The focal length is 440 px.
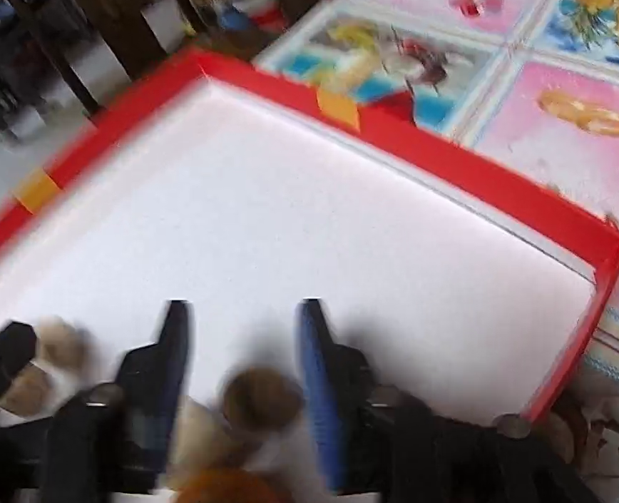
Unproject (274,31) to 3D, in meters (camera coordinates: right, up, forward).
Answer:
(-0.118, 0.874, 1.599)

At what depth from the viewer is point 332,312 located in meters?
0.15

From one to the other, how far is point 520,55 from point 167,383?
9.65 inches

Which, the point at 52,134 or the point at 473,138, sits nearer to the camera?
the point at 473,138

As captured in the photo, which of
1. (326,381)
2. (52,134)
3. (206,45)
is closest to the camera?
(326,381)

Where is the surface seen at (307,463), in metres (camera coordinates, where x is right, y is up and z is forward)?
(0.001, -0.065, 0.125)

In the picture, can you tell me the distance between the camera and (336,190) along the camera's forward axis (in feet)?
0.61

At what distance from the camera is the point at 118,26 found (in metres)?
0.89

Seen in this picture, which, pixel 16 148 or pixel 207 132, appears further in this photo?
pixel 16 148

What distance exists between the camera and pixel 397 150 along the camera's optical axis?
177 mm

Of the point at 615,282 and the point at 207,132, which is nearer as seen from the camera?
the point at 615,282

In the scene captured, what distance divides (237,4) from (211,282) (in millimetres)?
1687

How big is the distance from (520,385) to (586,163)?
4.15 inches

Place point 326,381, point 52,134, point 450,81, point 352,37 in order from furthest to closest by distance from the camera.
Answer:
point 52,134
point 352,37
point 450,81
point 326,381

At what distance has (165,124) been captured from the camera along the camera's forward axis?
25.5 centimetres

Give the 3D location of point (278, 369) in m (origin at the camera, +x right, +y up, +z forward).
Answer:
(-0.010, -0.041, 0.146)

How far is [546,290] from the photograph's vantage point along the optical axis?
13.6 centimetres

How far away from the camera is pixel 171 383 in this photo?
0.277ft

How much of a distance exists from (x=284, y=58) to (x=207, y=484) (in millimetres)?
252

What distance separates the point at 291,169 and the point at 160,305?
0.281 ft

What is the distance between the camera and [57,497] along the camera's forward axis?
0.160 ft

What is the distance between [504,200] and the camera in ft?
0.48

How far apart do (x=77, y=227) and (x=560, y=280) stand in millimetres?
236
